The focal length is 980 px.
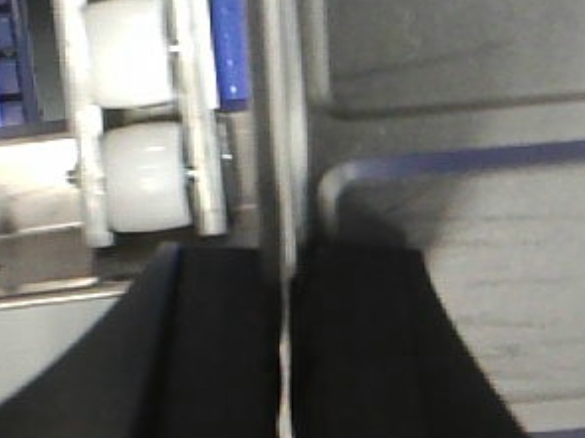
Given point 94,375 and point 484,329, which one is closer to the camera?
point 94,375

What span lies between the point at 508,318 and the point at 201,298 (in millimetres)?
50

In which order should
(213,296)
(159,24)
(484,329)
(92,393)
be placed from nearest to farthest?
(92,393), (213,296), (484,329), (159,24)

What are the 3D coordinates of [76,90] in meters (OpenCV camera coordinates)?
(-0.056, -0.033, 0.250)

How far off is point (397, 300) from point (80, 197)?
17.5cm

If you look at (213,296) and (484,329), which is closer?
(213,296)

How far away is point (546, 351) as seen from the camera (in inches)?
5.40

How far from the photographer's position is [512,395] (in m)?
0.141

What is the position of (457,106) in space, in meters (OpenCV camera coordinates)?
(0.020, -0.014, 0.119)

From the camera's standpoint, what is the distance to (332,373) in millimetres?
89

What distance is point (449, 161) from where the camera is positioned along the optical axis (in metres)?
0.122

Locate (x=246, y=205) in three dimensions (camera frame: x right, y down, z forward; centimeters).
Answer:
(-1.3, -0.4, 27.3)

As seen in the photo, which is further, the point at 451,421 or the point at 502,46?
the point at 502,46

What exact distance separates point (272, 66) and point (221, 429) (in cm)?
4.6

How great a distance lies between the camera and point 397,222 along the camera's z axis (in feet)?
0.408

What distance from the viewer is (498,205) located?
0.126 metres

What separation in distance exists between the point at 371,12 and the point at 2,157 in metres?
0.180

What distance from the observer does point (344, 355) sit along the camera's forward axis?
9.2 cm

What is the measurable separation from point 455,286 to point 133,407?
0.063m

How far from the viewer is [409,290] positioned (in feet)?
0.345

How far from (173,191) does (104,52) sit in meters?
0.041

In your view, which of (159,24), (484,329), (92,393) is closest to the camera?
(92,393)

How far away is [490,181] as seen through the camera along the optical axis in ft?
0.407
